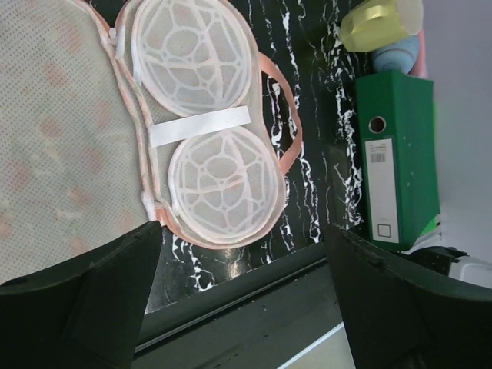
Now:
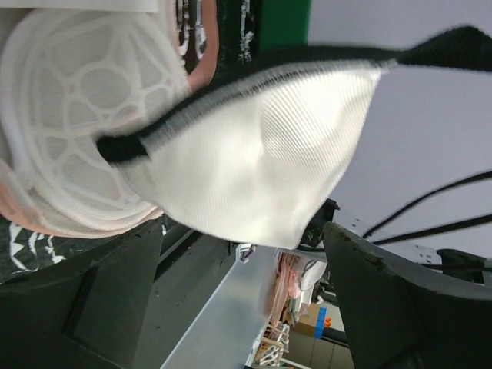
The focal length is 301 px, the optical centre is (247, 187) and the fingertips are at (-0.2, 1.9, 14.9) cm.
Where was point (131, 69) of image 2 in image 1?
[236, 155]
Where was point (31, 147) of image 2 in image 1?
[179, 197]
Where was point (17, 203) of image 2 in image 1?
[172, 221]
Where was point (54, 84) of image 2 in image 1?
[192, 169]
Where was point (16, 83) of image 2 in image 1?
[175, 170]
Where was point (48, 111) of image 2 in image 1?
[189, 181]
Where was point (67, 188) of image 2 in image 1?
[195, 218]
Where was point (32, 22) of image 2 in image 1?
[183, 144]
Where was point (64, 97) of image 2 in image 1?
[197, 174]
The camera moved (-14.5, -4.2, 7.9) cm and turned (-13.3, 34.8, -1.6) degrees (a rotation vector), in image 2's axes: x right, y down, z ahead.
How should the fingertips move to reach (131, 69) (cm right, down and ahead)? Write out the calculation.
Same point in image 1: (236, 155)
Lens distortion: small
Corrected for the turn = (236, 155) rotated by (13.3, -34.8, 1.6) degrees = (14, 57)
Shift in x = 14 − 131 = -117 px
Pixels from centre = 14 − 247 = -233 px
Depth = (focal length × move right − pixels from centre × move ahead) ÷ shift = (301 × (-14.5) − (-233) × 7.9) ÷ (-117) = (-4364.5 − (-1840.7)) ÷ (-117) = -2523.8 ÷ (-117) = 21.6 cm
Right of the camera = (x − centre x) × depth ÷ focal length = (131 − 247) × 21.6 ÷ 301 = -8.3 cm
Down from the camera = (y − centre y) × depth ÷ focal length = (69 − 187) × 21.6 ÷ 301 = -8.5 cm
Offset = (right, down, depth) − fingertips = (-8.3, -8.5, 21.6) − (-0.2, 1.9, 14.9) = (-8.1, -10.4, 6.7) cm
Would the fingertips close on that exact spot? no
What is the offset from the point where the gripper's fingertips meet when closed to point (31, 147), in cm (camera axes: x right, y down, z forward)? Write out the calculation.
Same point in image 1: (179, 197)
Lens distortion: small
Corrected for the turn = (179, 197) rotated by (13.3, -34.8, 1.6) degrees = (-88, 106)
Shift in x = -88 − 31 = -119 px
Pixels from centre = -88 − 247 = -335 px
Depth = (focal length × move right − pixels from centre × move ahead) ÷ shift = (301 × (-14.5) − (-335) × 7.9) ÷ (-119) = (-4364.5 − (-2646.5)) ÷ (-119) = -1718 ÷ (-119) = 14.4 cm
Right of the camera ≈ -10.5 cm
Down from the camera ≈ -2.0 cm
Offset = (right, down, depth) − fingertips = (-10.5, -2.0, 14.4) − (-0.2, 1.9, 14.9) = (-10.3, -3.9, -0.5) cm
Would the fingertips close on that exact spot? no
